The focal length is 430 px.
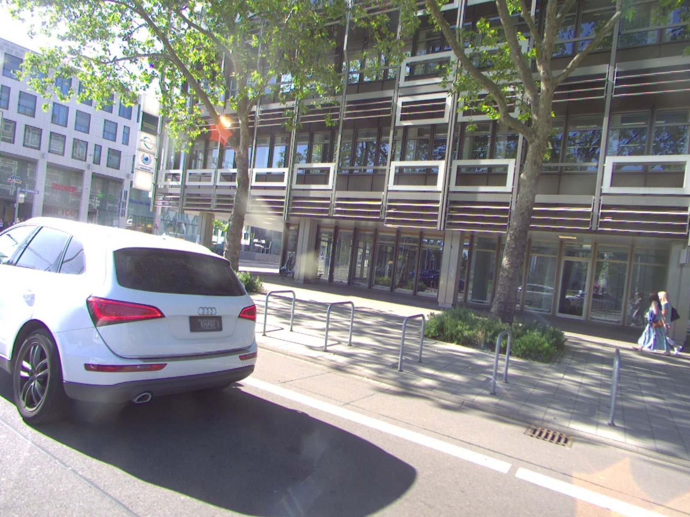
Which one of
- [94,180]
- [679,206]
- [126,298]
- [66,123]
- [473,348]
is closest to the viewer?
[126,298]

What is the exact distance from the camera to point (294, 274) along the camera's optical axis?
23.6 metres

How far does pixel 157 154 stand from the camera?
25.0 m

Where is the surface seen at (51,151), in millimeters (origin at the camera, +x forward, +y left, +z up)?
(54236, 36279, 12680)

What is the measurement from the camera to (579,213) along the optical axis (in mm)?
14283

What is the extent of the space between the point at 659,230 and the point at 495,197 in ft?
16.0

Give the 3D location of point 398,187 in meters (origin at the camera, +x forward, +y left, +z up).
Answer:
(16.80, -2.14, 2.69)

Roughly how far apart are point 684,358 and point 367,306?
29.9ft

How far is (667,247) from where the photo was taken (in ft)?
50.5

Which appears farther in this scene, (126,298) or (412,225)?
(412,225)

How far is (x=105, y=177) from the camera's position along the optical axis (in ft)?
201

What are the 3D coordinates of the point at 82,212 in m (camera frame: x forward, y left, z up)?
(57.35, 34.45, 5.76)

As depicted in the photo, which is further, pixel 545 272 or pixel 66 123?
pixel 66 123

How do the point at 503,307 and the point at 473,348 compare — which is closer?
the point at 473,348

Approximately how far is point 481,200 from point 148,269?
43.7ft

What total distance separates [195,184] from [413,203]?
40.6 ft

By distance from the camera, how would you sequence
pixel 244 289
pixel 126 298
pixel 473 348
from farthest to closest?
pixel 473 348 > pixel 244 289 > pixel 126 298

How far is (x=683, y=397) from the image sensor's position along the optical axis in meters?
7.03

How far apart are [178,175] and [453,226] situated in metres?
17.3

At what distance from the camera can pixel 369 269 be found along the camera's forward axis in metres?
27.3

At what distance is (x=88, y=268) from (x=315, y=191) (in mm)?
17169

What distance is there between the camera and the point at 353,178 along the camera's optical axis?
63.1 feet

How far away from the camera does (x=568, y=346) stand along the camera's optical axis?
1086cm
